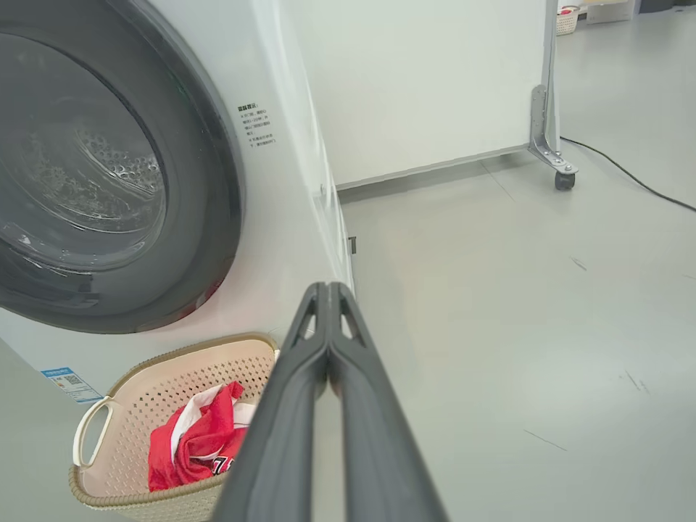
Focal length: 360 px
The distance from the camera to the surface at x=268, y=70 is 32 cm.
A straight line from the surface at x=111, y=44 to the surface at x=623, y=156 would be 114 cm long.
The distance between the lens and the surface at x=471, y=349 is 59 cm.
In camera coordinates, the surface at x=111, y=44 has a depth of 28 cm.
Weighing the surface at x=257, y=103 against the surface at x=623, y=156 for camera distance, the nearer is the surface at x=257, y=103.
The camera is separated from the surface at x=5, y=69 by 31 cm.
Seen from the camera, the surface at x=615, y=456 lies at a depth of 43 cm.
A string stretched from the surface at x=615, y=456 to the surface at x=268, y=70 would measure 57 cm.
